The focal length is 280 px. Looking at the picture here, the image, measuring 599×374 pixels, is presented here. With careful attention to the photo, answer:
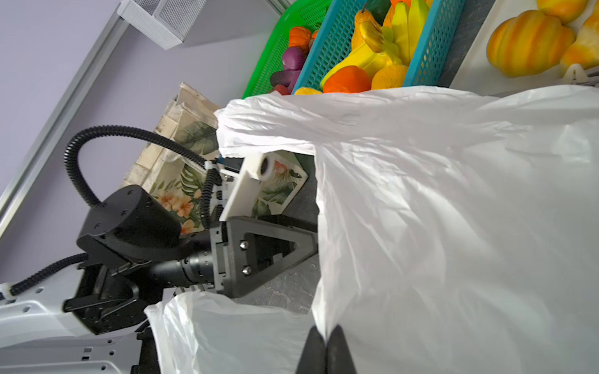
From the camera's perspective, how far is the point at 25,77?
1.863 ft

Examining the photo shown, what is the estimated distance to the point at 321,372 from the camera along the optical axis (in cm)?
7.4

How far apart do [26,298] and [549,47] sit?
0.613m

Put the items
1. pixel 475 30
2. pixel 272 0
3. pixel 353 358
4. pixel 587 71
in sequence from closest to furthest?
pixel 353 358 → pixel 587 71 → pixel 475 30 → pixel 272 0

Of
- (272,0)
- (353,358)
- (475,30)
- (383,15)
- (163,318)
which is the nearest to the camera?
(353,358)

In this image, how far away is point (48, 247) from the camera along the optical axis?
0.639m

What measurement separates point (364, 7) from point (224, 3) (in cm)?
38.2

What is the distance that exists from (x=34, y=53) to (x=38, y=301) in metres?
0.490

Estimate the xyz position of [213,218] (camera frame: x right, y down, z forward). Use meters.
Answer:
(-0.092, 0.032, 0.314)

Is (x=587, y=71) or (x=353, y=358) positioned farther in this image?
(x=587, y=71)

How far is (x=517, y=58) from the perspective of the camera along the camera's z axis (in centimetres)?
30.0

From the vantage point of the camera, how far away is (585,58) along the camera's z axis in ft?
0.839

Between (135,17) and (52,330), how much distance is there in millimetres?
517

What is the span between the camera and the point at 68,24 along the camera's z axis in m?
0.582

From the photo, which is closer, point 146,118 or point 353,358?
point 353,358

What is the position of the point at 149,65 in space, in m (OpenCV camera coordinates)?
(-0.338, -0.261, 0.665)

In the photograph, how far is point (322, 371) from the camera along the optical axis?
7.4cm

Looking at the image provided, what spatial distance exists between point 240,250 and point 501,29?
0.387 metres

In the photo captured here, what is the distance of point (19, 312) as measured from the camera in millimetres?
306

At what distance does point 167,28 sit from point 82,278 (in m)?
0.424

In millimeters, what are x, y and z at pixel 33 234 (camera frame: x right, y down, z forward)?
(-541, 90, 623)

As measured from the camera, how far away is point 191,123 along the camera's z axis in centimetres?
44.4

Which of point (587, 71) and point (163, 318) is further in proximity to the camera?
point (587, 71)
